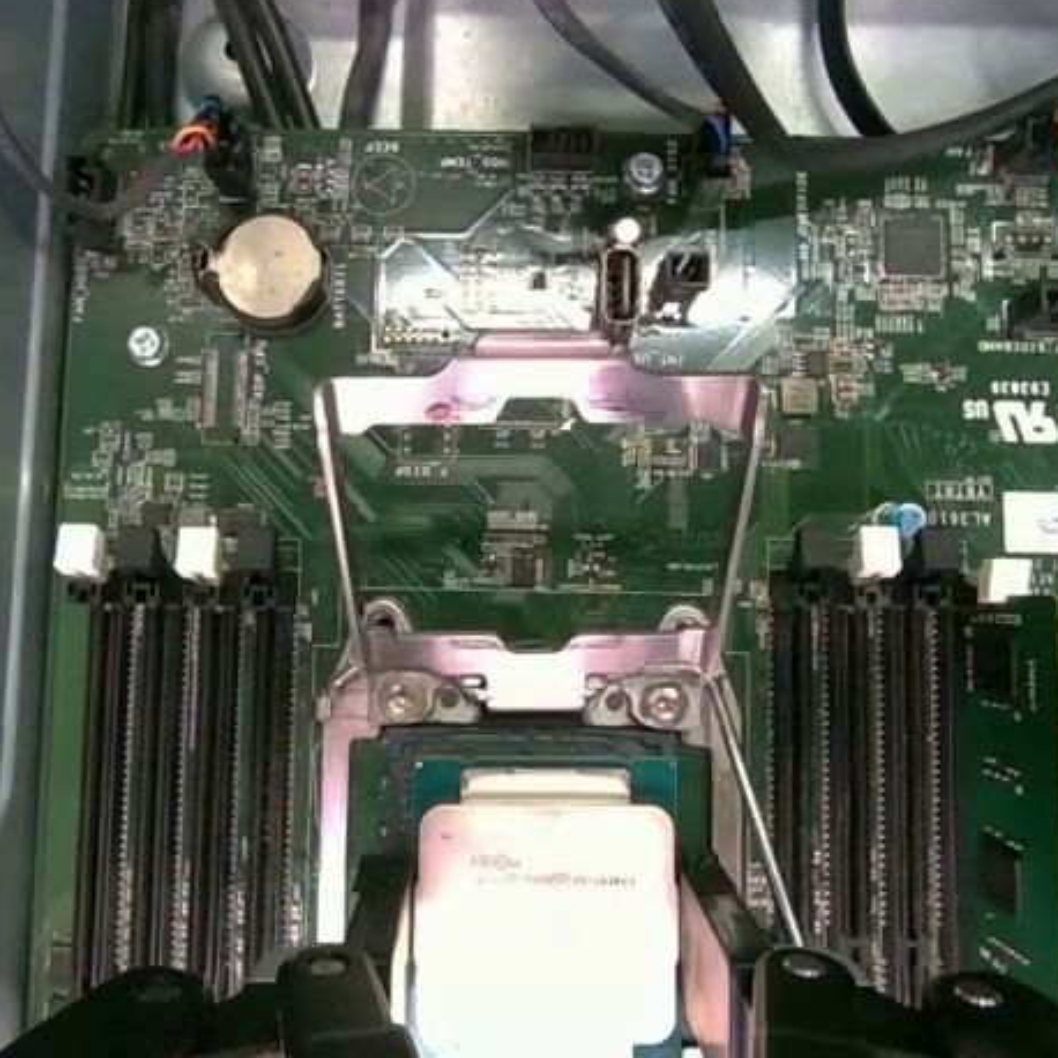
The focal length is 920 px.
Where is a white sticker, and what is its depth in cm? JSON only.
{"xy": [1038, 520], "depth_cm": 17.0}
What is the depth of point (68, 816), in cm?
16.6
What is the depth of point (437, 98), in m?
0.194
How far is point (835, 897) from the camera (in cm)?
16.2
